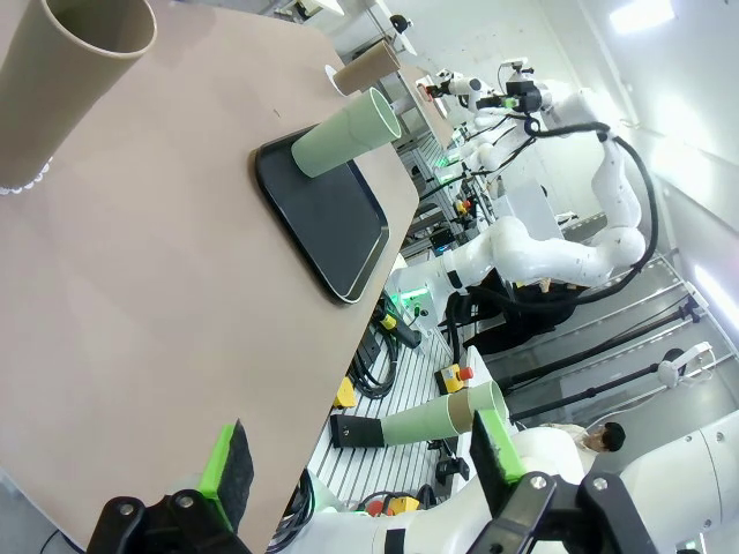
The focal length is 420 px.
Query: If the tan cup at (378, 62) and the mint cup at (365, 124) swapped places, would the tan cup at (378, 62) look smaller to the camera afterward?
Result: no
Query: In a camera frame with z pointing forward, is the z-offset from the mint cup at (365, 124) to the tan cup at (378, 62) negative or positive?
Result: positive
